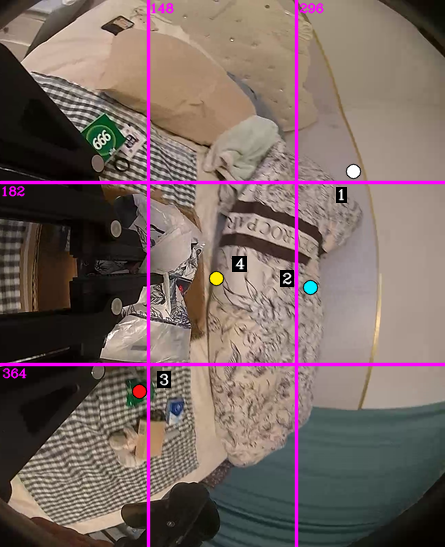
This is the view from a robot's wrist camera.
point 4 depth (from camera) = 589 mm.
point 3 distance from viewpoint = 384 mm.
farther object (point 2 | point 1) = Point 1.
